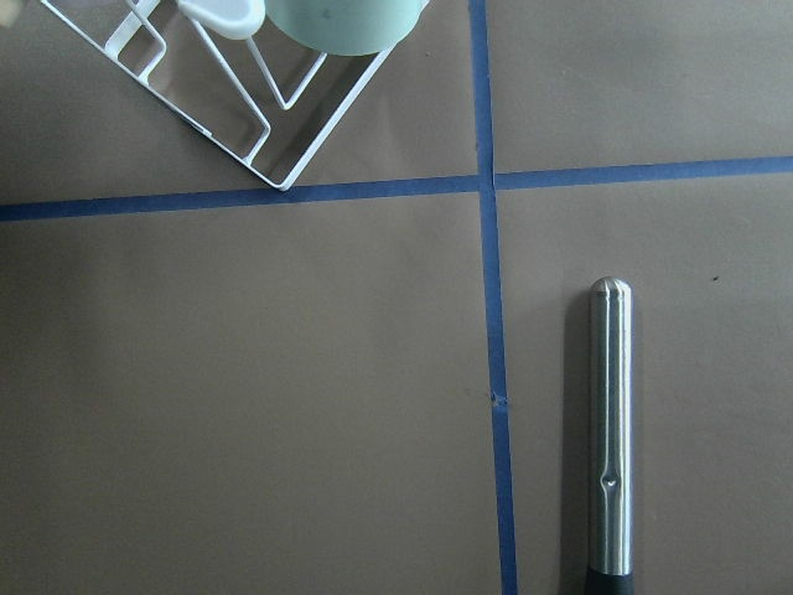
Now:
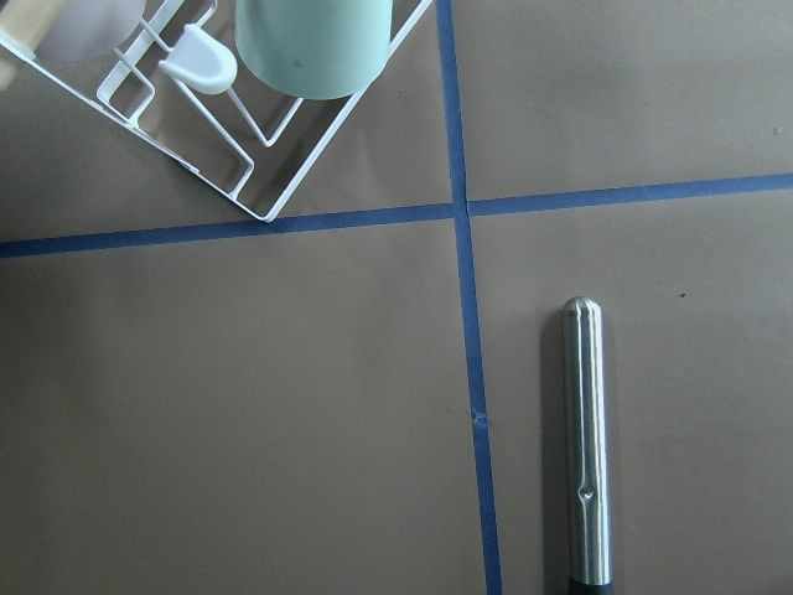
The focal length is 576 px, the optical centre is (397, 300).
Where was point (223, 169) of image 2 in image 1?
[237, 133]
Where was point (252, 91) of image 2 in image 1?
[271, 49]
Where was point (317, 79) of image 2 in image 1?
[346, 32]
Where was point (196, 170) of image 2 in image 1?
[208, 132]
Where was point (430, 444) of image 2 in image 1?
[447, 426]
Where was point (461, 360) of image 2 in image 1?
[482, 340]
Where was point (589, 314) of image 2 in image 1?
[618, 295]
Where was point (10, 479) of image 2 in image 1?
[10, 452]
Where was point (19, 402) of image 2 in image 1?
[19, 372]
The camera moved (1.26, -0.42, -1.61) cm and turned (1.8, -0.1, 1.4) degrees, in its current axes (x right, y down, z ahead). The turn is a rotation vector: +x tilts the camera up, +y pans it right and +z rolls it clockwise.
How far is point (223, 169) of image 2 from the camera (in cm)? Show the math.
Match in image 1: (237, 133)
Lens distortion: small
Corrected for the turn = (237, 133) rotated by (-1.8, 0.1, -1.4) degrees = (236, 156)
Parallax in x = 236 - 223 = 13 px
Pixels from centre = 236 - 397 = -161 px
Depth = (focal length × move right - pixels from centre × move ahead) / parallax = (576 × 1.26 - (-161) × (-1.61)) / 13 = (725.76 - 259.21) / 13 = 466.55 / 13 = 35.9 cm
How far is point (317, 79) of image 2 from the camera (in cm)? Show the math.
Match in image 1: (346, 32)
Lens distortion: small
Corrected for the turn = (346, 32) rotated by (-1.8, 0.1, -1.4) degrees = (341, 55)
Parallax in x = 341 - 317 = 24 px
Pixels from centre = 341 - 397 = -56 px
Depth = (focal length × move right - pixels from centre × move ahead) / parallax = (576 × 1.26 - (-56) × (-1.61)) / 24 = (725.76 - 90.16) / 24 = 635.6 / 24 = 26.5 cm
